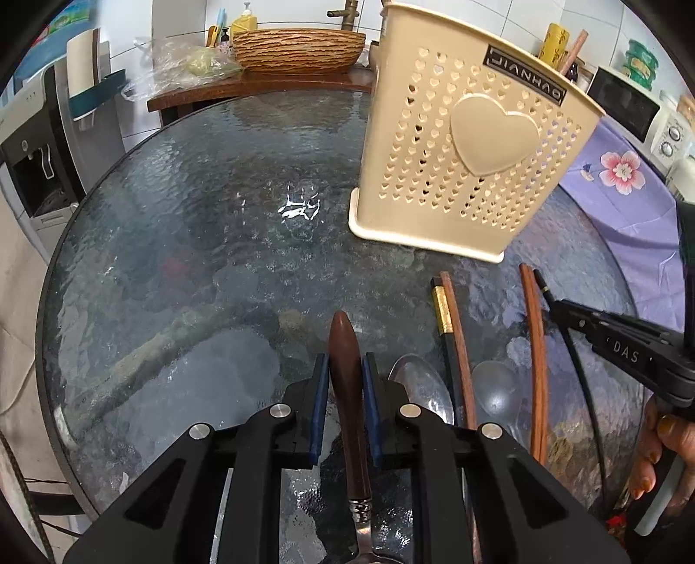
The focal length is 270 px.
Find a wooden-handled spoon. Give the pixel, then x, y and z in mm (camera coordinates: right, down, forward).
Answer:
(343, 360), at (-1, 30, 116)

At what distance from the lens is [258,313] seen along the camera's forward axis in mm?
147

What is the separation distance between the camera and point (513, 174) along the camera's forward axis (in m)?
0.131

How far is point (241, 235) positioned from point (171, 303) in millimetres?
70

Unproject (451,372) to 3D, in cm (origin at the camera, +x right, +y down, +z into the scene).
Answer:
(5.8, 4.5, 13.6)

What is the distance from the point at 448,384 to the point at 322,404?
0.082m

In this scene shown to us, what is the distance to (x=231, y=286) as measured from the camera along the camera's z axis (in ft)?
0.505

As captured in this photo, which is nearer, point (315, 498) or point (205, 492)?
point (205, 492)

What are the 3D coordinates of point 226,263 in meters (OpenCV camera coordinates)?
(-0.080, -0.019, 0.163)

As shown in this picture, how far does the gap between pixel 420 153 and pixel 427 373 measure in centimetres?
11.9

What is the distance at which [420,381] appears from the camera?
0.120 metres

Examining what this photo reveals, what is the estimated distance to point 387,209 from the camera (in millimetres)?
170

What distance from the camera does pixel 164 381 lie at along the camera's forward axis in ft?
0.376

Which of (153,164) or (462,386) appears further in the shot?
(153,164)

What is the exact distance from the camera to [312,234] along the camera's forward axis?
188mm

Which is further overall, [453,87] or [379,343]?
[379,343]

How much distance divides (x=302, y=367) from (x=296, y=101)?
45.4 cm

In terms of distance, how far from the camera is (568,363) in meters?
0.156
